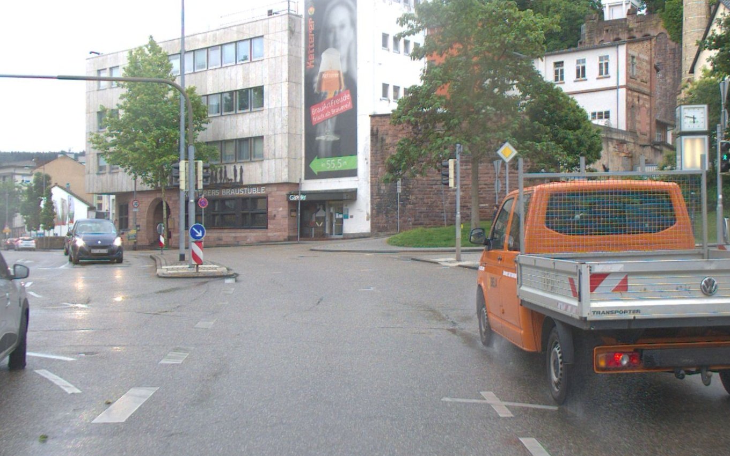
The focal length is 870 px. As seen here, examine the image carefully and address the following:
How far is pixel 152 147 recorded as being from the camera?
5729cm

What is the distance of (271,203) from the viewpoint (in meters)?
59.9

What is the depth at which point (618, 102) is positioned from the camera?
2661 inches

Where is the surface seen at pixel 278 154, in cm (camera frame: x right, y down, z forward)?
(-586, -473, 5902)

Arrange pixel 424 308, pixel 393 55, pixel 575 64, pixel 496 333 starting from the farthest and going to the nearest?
pixel 575 64 → pixel 393 55 → pixel 424 308 → pixel 496 333

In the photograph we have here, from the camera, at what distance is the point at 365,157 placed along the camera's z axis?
55776 millimetres

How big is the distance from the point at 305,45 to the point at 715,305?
181ft

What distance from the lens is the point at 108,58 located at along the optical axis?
71804mm

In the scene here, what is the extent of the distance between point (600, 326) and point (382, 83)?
50.7 metres

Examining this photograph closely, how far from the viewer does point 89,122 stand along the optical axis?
73.5 meters

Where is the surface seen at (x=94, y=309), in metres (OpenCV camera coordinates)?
(-4.85, 1.40, 15.72)

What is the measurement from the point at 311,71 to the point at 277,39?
316 cm

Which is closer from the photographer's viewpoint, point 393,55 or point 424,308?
point 424,308

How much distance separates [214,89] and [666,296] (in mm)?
59670

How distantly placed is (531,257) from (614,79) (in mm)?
63593

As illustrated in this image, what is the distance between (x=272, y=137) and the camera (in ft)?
195

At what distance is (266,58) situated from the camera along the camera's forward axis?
59851 millimetres

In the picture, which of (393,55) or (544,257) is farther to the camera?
(393,55)

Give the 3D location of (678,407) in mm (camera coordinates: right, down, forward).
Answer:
(2344, 1281, 6408)

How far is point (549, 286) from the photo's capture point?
753cm

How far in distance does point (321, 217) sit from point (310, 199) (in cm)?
137

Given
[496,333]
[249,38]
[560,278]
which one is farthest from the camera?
[249,38]

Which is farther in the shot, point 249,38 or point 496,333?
point 249,38
